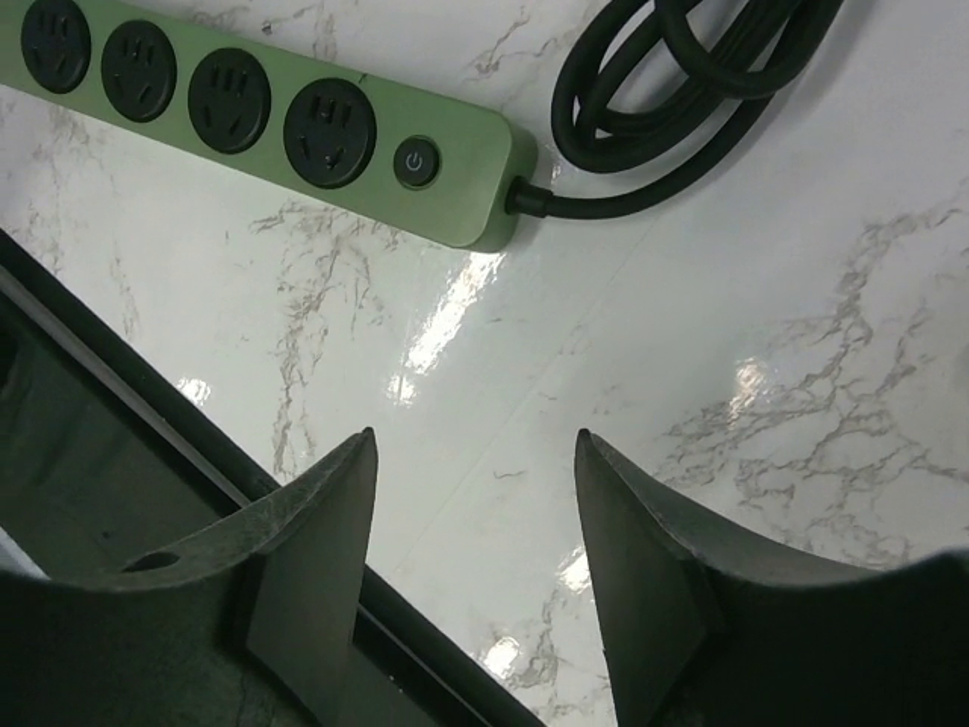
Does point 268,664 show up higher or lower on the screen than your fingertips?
In the 2D image, point 268,664 appears lower than the fingertips.
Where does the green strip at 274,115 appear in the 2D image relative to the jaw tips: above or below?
The green strip at 274,115 appears above the jaw tips in the 2D image.
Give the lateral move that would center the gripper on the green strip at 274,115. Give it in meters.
Best guess: 0.072 m to the left.
